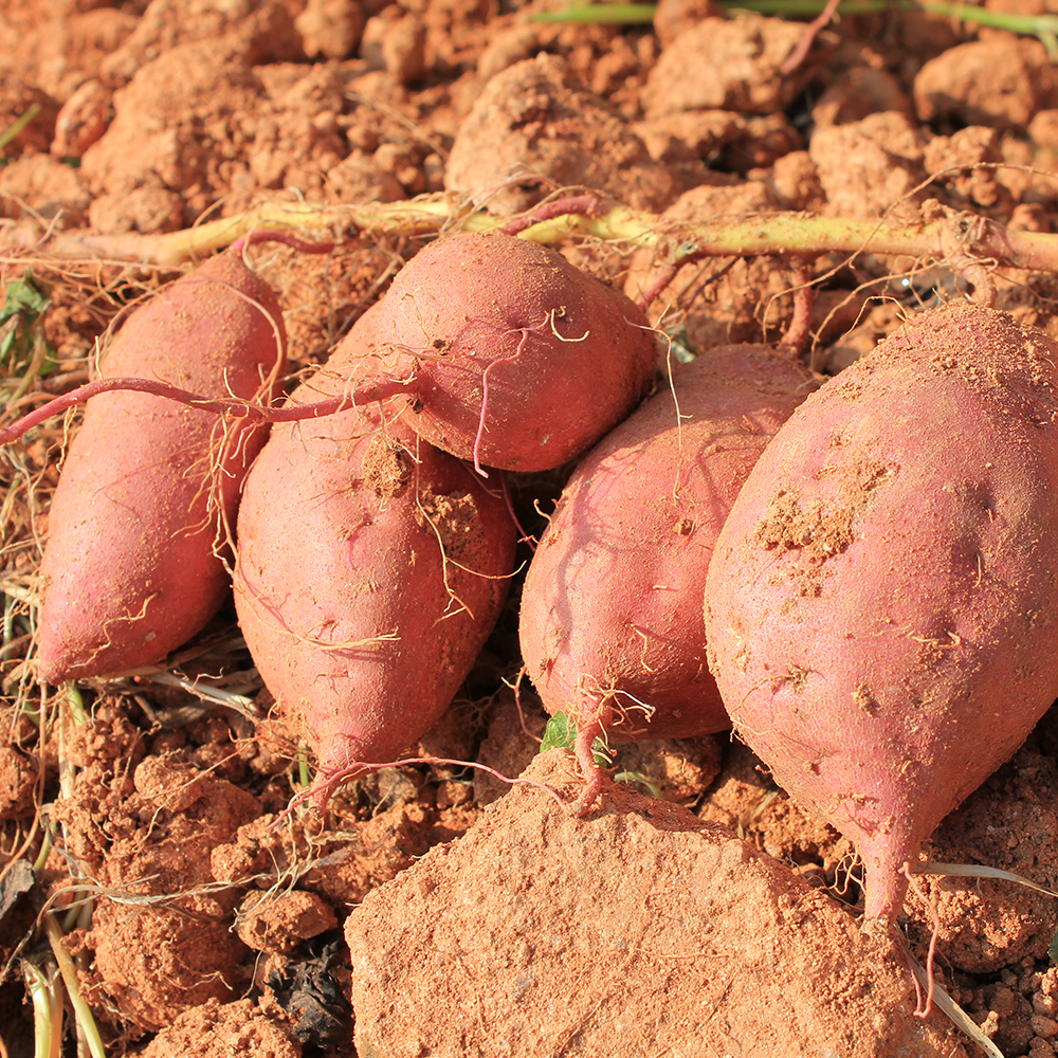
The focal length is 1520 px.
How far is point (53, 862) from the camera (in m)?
0.478
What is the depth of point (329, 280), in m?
0.550
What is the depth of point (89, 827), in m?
0.461
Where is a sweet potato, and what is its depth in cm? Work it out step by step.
Position in the image: (366, 576)
Endpoints: (362, 322), (370, 762)
Apparent size = √((370 − 362)² + (762 − 322)²) = 440 px
Actual size ≈ 13.0 cm
Distance = focal length × actual size / apparent size = 1520 × 13.0 / 440 = 44.9 cm
